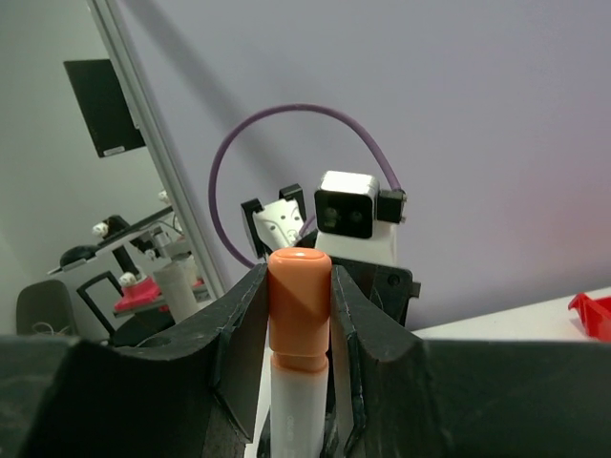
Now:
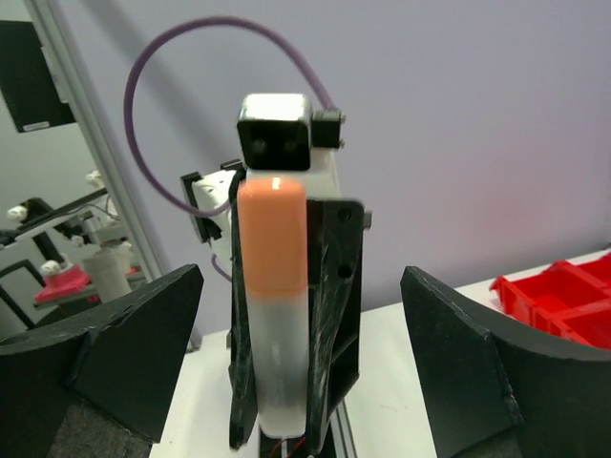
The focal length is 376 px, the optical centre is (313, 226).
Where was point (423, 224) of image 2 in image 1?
[488, 235]
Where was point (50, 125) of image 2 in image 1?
[124, 149]
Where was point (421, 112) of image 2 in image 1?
[483, 116]
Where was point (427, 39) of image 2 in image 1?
[487, 40]
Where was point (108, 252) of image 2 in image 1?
[176, 265]
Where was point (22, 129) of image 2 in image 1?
[102, 154]
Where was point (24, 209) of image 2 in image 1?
[105, 226]
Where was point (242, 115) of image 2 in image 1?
moved
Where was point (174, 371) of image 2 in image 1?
on the gripper
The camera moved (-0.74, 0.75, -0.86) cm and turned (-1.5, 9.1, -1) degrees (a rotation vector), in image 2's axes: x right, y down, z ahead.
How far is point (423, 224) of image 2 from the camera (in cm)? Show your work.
In image 1: (488, 235)
Lens distortion: small
Corrected for the turn = (488, 235) rotated by (1.5, -9.1, 1) degrees = (420, 227)
Parallax in x = 420 - 423 = -3 px, too small to triangulate
Estimated depth ≈ 81.5 cm
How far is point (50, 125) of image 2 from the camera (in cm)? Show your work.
In image 1: (124, 149)
Lens distortion: small
Corrected for the turn = (124, 149) rotated by (1.5, -9.1, 1) degrees = (42, 126)
Parallax in x = 42 - 50 = -8 px, too small to triangulate
Estimated depth ≈ 92.0 cm
